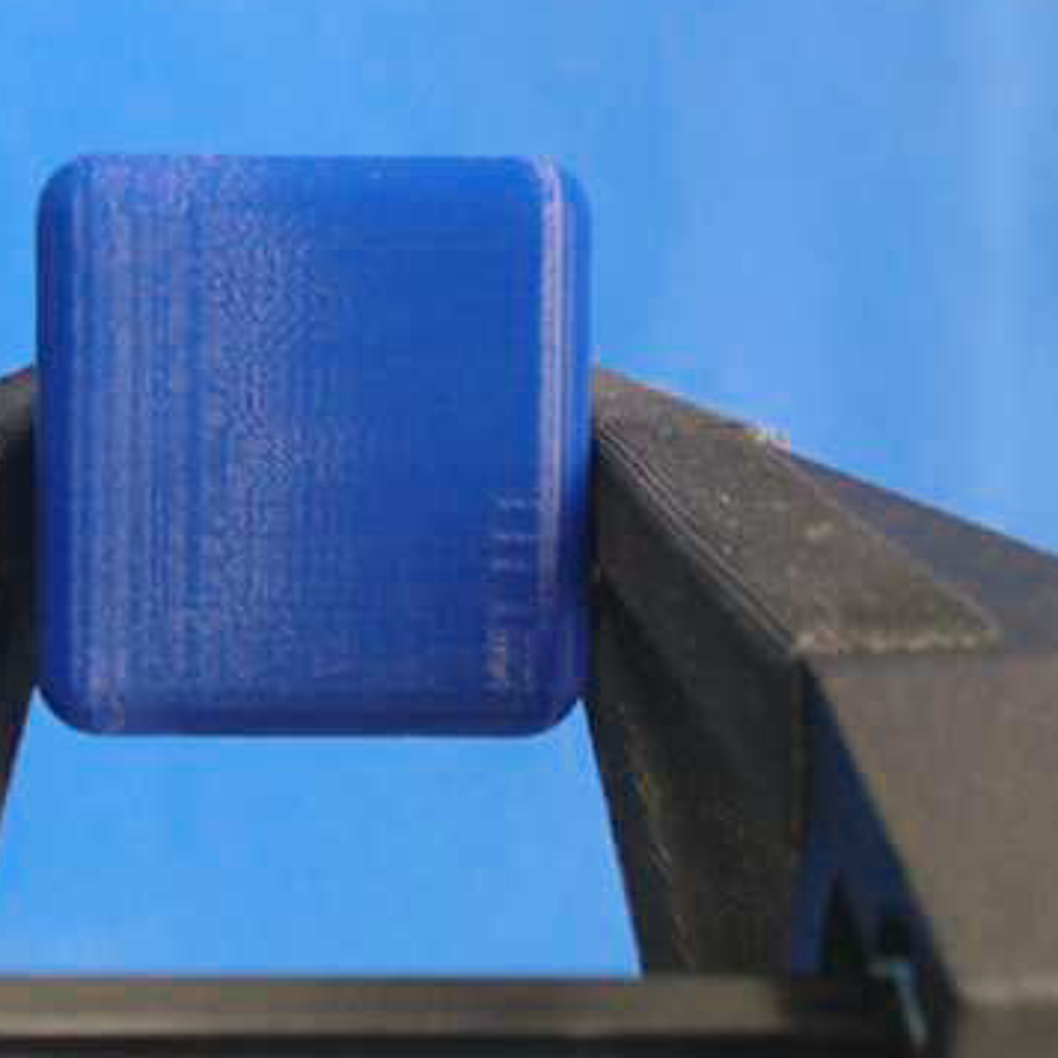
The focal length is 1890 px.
Does a 0.6 in opening suffice to grasp the blue block across its width?
(1) Yes (2) No
(2) No
